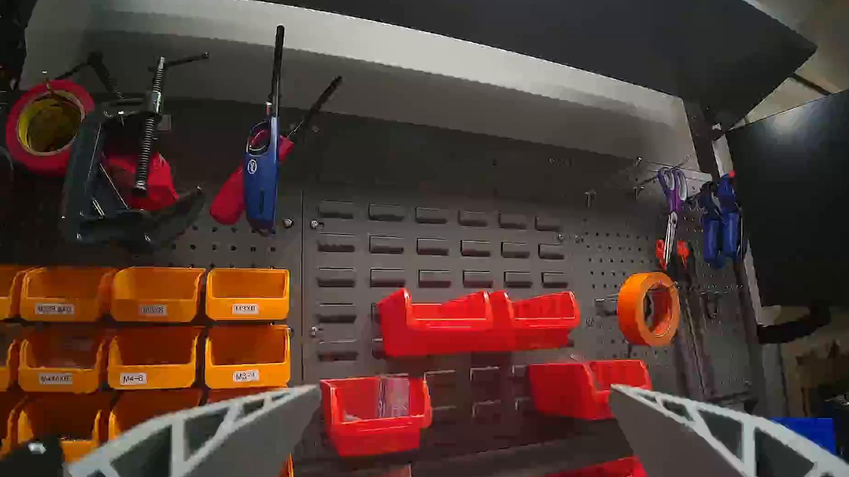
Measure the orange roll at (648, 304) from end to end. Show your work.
Physical size: about 11.3 cm
Edges: (648, 272), (648, 345)
Size in pixels = 345 - 272 = 73 px
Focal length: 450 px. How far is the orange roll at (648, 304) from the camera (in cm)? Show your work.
Depth = focal length * physical size / size in pixels = 450 * 11.3 / 73 = 69.7 cm
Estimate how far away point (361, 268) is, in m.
0.643
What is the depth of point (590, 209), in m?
0.841
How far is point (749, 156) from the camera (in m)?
0.814
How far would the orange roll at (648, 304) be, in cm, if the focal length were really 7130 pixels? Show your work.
Depth = focal length * physical size / size in pixels = 7130 * 11.3 / 73 = 1103.7 cm
